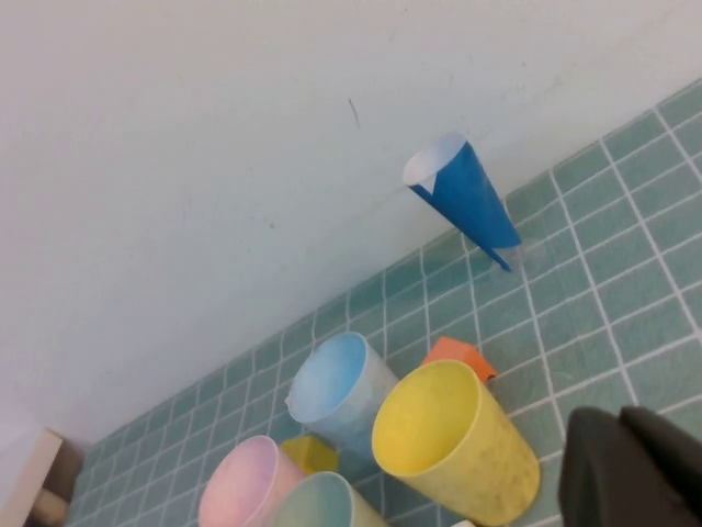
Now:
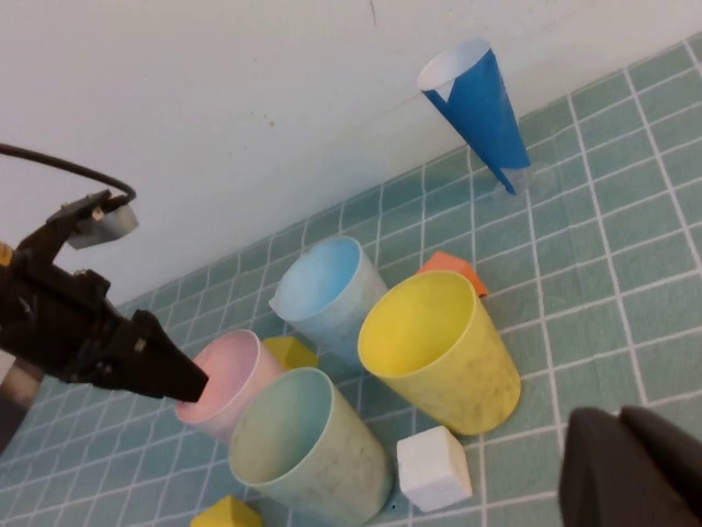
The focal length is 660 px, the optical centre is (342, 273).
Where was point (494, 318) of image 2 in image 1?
[503, 402]
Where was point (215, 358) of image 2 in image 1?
[235, 469]
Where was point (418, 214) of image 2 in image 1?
[421, 298]
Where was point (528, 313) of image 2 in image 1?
[537, 392]
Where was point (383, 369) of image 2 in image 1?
[399, 468]
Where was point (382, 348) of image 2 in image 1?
[396, 445]
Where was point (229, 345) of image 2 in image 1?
[248, 453]
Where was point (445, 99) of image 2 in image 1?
[430, 191]
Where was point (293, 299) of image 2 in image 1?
[306, 399]
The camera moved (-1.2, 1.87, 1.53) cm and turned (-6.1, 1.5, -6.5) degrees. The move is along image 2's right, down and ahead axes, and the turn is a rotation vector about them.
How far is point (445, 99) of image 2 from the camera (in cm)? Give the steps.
Same point in image 1: (430, 191)
Lens distortion: small
With the camera's turn undone = (430, 191) rotated by (6.1, -1.5, 6.5) degrees = (427, 129)
Disparity in y = 129 − 99 = 30 px
Pixels from centre = 129 − 273 = -144 px
Depth = (focal length × move down − pixels from centre × move ahead) ÷ disparity = (660 × 1.87 − (-144) × 1.53) ÷ 30 = (1234.2 − (-220.32)) ÷ 30 = 1454.52 ÷ 30 = 48.5 cm
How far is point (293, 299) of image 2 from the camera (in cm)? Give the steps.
Same point in image 1: (306, 399)
Lens distortion: small
With the camera's turn undone = (306, 399) rotated by (6.1, -1.5, 6.5) degrees = (279, 322)
Disparity in y = 322 − 299 = 23 px
Pixels from centre = 322 − 273 = 49 px
Depth = (focal length × move down − pixels from centre × move ahead) ÷ disparity = (660 × 1.87 − 49 × 1.53) ÷ 23 = (1234.2 − 74.97) ÷ 23 = 1159.23 ÷ 23 = 50.4 cm
